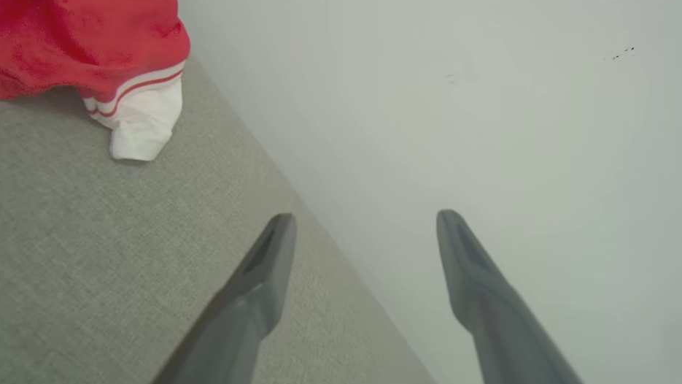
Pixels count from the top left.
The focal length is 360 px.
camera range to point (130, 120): 250 mm.
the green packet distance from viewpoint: Not in view.
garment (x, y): (47, 18)
